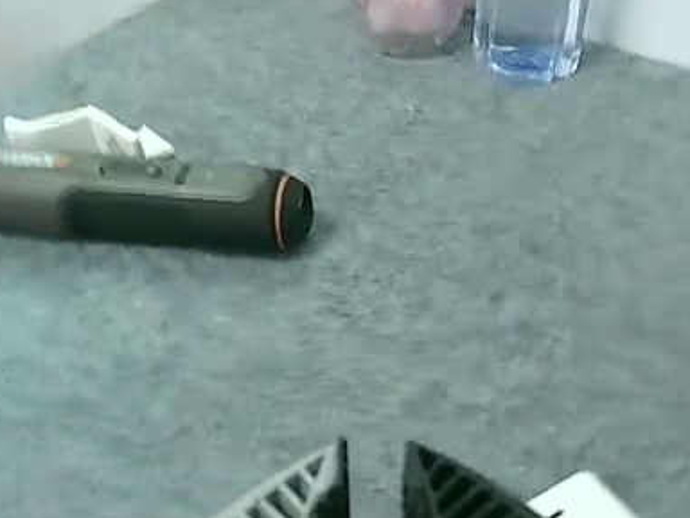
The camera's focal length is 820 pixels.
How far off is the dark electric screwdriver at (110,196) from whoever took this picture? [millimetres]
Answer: 341 mm
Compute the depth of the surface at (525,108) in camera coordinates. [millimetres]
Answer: 397 mm
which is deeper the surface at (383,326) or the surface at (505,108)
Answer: the surface at (505,108)
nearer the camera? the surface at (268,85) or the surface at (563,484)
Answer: the surface at (563,484)
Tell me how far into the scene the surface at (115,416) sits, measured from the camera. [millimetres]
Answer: 275 mm
